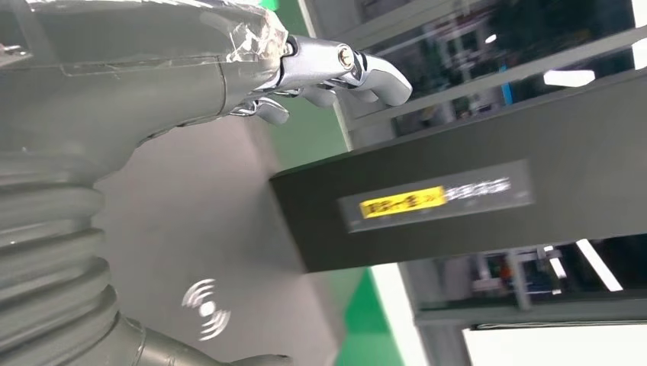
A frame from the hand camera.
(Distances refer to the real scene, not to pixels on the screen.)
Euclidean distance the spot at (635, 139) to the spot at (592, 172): 0.040 m
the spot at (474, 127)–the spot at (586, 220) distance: 0.140 m
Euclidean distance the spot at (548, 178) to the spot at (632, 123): 0.075 m
